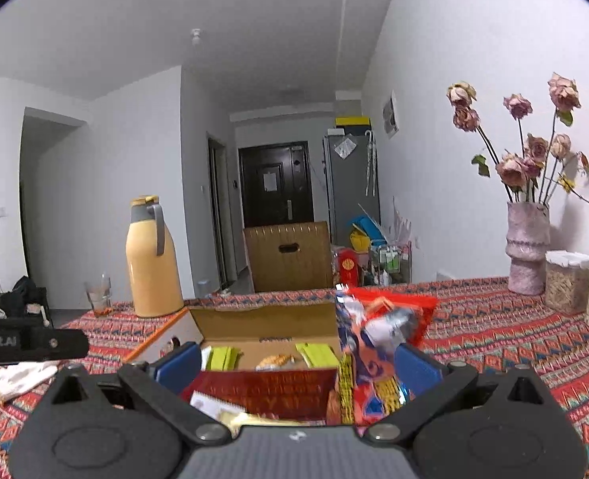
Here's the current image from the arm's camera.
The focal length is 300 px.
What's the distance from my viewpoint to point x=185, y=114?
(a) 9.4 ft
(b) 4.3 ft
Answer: a
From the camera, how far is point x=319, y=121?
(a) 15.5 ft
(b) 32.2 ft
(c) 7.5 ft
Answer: a
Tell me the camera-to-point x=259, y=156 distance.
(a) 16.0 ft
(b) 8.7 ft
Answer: a
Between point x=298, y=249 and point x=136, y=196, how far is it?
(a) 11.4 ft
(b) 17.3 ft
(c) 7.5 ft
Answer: c
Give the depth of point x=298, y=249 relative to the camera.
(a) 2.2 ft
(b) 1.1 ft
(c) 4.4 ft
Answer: c
